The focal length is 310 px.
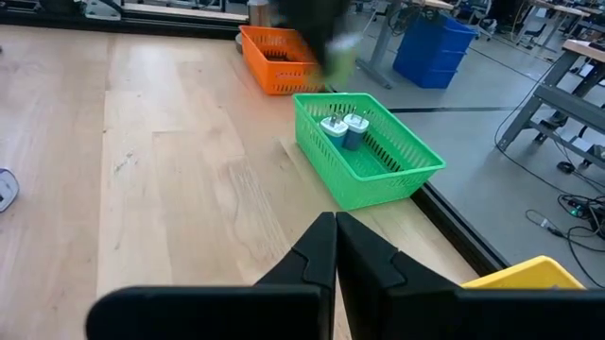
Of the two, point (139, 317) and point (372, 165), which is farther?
point (372, 165)

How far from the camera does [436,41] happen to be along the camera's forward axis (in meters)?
2.768

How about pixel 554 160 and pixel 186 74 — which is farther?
pixel 554 160

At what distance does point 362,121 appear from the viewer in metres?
0.378

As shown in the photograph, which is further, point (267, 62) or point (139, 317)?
point (267, 62)

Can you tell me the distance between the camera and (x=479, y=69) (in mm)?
3818

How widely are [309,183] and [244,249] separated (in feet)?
0.354

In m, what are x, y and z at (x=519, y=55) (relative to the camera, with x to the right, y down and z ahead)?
(3.210, -1.734, 4.501)

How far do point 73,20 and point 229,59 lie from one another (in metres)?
0.254

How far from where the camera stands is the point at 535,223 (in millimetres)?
1723

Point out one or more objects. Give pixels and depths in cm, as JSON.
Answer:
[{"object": "green basket", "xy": [369, 149], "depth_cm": 39.2}]

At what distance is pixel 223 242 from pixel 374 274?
20.8 centimetres

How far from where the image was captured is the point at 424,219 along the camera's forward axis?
0.321 m

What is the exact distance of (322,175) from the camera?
32.7 centimetres

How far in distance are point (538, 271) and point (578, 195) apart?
2.479 m

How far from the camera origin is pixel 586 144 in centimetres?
215.2

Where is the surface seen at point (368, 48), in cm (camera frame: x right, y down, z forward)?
(70.7, -135.1, 334.3)

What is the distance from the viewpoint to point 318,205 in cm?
30.7
